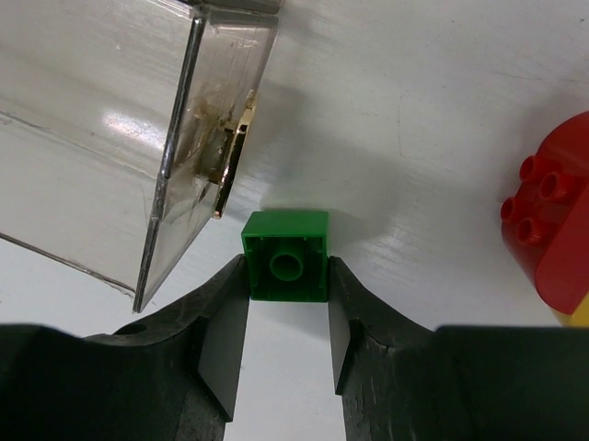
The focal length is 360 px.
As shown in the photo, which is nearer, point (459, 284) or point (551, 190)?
point (551, 190)

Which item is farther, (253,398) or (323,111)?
(253,398)

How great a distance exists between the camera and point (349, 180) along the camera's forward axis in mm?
142

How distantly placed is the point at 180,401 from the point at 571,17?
0.482ft

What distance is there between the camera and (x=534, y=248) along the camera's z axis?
11.7 cm

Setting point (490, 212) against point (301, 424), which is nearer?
point (490, 212)

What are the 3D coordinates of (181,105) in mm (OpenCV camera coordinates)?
(-23, -22, 69)

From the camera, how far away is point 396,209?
145mm

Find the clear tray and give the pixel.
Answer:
(176, 165)

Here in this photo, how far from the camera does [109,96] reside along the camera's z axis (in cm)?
13.9

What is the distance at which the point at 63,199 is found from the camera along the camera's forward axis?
0.543ft

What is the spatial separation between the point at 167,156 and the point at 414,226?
4.13 inches

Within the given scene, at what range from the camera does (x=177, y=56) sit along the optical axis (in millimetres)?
129

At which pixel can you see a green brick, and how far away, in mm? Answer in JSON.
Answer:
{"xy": [286, 256], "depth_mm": 143}

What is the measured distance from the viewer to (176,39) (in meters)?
0.126

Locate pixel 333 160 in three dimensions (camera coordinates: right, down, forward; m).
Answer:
(0.012, -0.022, 0.139)

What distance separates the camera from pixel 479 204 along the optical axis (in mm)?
139

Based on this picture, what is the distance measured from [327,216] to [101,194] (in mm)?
102

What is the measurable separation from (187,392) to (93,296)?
0.153 meters
